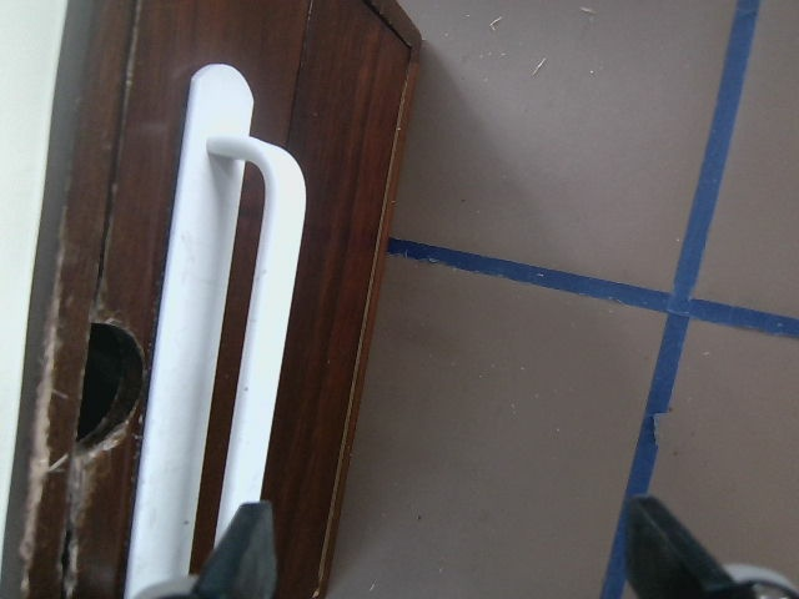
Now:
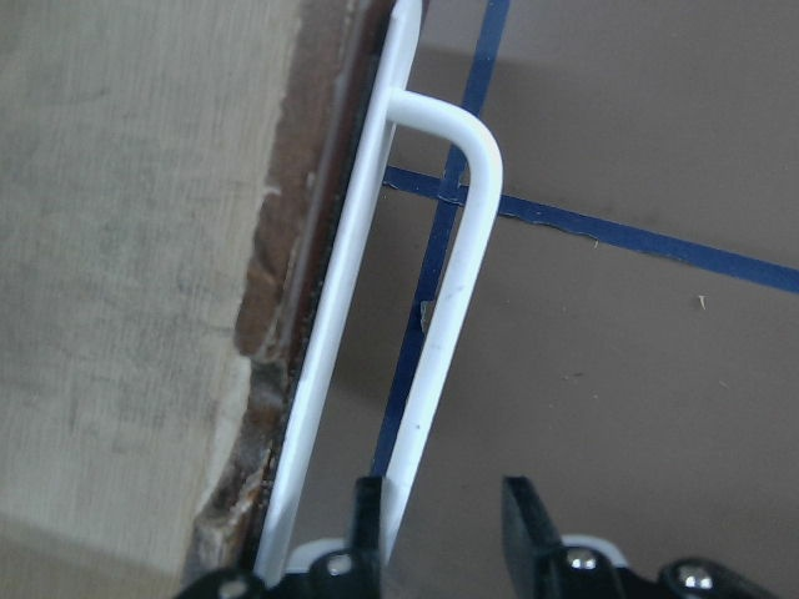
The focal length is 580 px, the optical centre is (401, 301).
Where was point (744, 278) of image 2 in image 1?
out of view
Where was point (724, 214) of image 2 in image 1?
out of view
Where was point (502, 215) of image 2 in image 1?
[741, 327]
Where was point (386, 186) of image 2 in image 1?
[611, 301]
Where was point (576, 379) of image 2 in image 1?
out of view
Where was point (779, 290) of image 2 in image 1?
out of view
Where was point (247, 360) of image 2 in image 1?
moved
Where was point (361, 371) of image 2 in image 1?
[589, 483]
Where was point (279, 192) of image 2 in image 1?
moved
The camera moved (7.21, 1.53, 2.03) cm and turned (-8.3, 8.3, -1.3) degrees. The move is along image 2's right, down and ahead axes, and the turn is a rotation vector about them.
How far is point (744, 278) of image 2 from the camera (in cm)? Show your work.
Same point in image 1: out of view, so can't triangulate
Depth ≈ 25.5 cm
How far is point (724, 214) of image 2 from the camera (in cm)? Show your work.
Same point in image 1: out of view, so can't triangulate
Depth ≈ 25.3 cm
